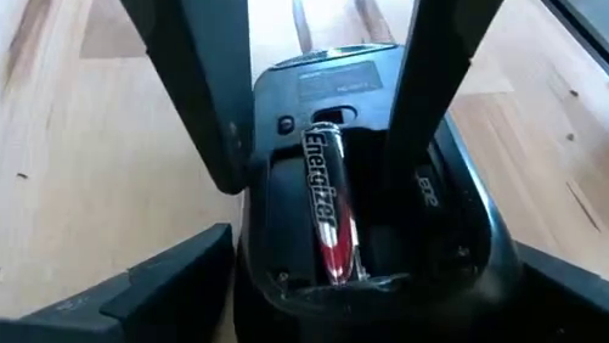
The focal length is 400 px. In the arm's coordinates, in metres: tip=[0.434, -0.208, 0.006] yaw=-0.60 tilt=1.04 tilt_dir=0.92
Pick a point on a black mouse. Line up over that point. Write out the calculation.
Black mouse: at (362, 258)
Spot straight below the gripper: (352, 246)
Gap right in the picture ≈ -0.003 m
Gap up in the picture ≈ -0.018 m
Picture right, in the arm's axes = (cos(yaw), sin(yaw)) = (cos(-0.60), sin(-0.60)) = (0.825, -0.565)
Picture up, in the arm's axes = (-sin(yaw), cos(yaw)) = (0.565, 0.825)
Move = gap right × picture right + gap up × picture up = -0.003 × (0.825, -0.565) + (-0.018) × (0.565, 0.825) = (-0.013, -0.013) m
New position = tip + move = (0.434, -0.208) + (-0.013, -0.013) = (0.421, -0.221) m
Distance to move = √((-0.013)² + (-0.013)²) = 0.018 m
Lined up before moving (within 0.02 m)? 0.018 < 0.02, so yes
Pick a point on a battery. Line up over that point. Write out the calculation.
Battery: at (328, 203)
Spot straight below the gripper: (352, 246)
Gap right in the picture ≈ -0.010 m
Gap up in the picture ≈ -0.007 m (measured parallel to the ground, though from here the point appears above the landing spot)
Picture right, in the arm's axes = (cos(yaw), sin(yaw)) = (cos(-0.60), sin(-0.60)) = (0.825, -0.565)
Picture up, in the arm's axes = (-sin(yaw), cos(yaw)) = (0.565, 0.825)
Move = gap right × picture right + gap up × picture up = -0.010 × (0.825, -0.565) + (-0.007) × (0.565, 0.825) = (-0.012, 0.000) m
New position = tip + move = (0.434, -0.208) + (-0.012, 0.000) = (0.422, -0.208) m
Distance to move = √((-0.012)² + 0.000²) = 0.012 m
Lined up before moving (within 0.02 m)? 0.012 < 0.02, so yes
